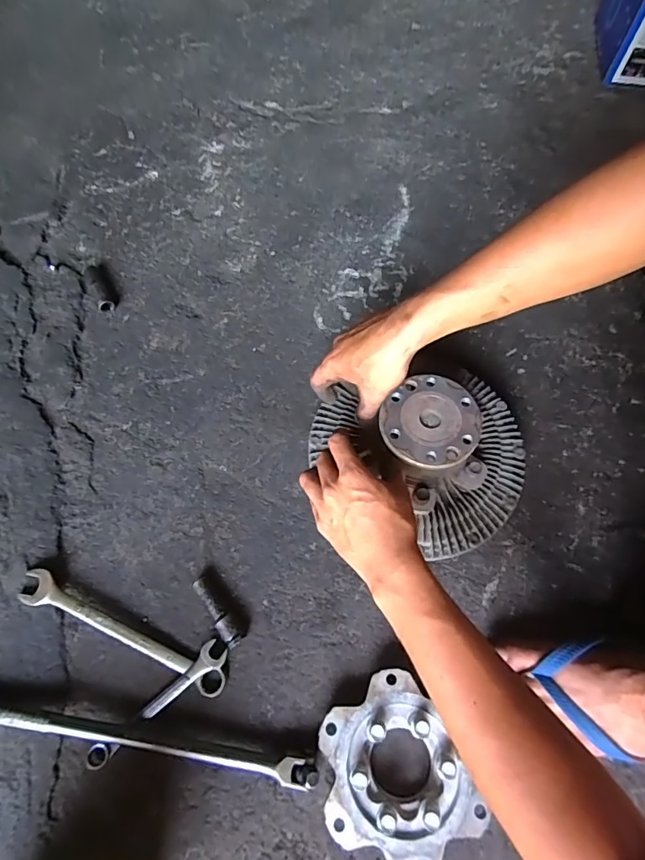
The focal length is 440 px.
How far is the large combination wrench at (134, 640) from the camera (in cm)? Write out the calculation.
Opposite edges: (25, 576), (226, 679)
Actual span across the view ≈ 24.7 cm
Span in the image = √((226 - 25)² + (679 - 576)²) = 226 px
Distance = focal length · actual span / span in the image = 440 · 24.7 / 226 = 48.1 cm
